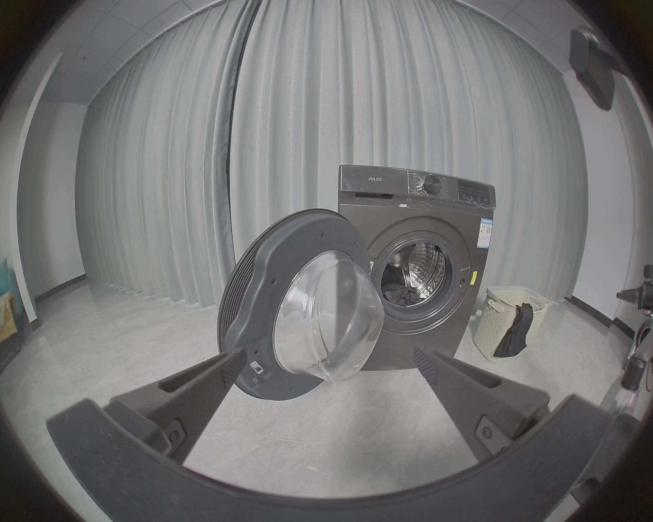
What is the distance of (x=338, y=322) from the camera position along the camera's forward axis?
1.020 feet

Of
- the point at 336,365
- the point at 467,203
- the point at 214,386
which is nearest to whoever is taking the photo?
the point at 214,386

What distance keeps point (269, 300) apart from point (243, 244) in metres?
0.870

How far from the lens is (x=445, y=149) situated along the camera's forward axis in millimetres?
782

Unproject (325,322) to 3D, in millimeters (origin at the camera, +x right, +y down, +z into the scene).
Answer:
(-1, 107, 294)

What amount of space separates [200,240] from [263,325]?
111.3 cm

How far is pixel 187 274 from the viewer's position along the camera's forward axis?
1124 millimetres

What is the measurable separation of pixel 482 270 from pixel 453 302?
176 mm

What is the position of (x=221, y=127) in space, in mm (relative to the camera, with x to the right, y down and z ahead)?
(-634, -803, 810)

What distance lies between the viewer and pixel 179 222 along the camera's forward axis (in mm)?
1006

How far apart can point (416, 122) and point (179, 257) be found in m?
1.805

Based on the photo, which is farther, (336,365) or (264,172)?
(264,172)

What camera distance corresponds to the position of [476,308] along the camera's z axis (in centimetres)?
102.6

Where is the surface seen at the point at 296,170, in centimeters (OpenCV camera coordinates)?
(-16.3, -49.3, 89.3)

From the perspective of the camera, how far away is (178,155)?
869mm

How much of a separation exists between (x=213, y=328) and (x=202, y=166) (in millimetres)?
1036

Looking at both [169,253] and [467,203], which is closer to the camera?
[467,203]

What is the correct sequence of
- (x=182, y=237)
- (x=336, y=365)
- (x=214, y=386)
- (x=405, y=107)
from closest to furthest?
(x=214, y=386) < (x=336, y=365) < (x=405, y=107) < (x=182, y=237)

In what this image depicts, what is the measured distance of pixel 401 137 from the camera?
85.7cm

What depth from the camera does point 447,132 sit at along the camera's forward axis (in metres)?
0.753

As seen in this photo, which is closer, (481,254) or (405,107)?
(481,254)

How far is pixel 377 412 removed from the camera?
52.5cm

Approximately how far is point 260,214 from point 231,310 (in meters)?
0.834
